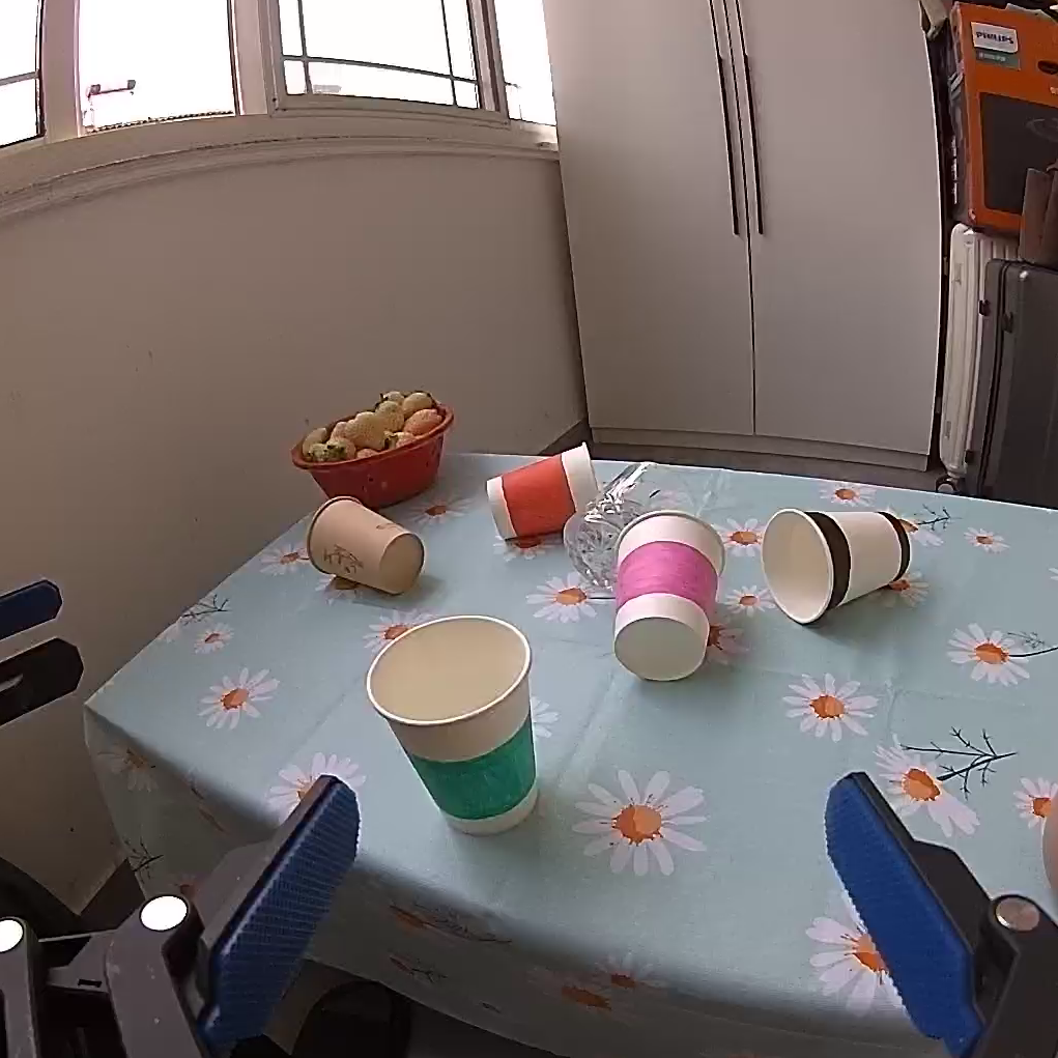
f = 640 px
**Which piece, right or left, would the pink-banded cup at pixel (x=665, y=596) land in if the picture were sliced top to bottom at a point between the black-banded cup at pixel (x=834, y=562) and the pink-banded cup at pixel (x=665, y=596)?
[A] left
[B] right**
[A]

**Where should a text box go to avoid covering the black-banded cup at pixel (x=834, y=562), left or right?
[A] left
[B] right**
[A]

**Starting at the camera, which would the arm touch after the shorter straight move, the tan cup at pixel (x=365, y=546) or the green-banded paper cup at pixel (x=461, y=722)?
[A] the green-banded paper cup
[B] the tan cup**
[A]

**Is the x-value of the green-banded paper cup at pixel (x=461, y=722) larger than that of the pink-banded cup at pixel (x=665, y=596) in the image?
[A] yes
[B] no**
[B]

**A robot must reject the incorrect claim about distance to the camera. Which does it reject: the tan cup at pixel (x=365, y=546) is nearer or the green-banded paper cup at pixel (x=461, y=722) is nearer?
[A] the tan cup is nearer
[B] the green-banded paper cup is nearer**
[A]

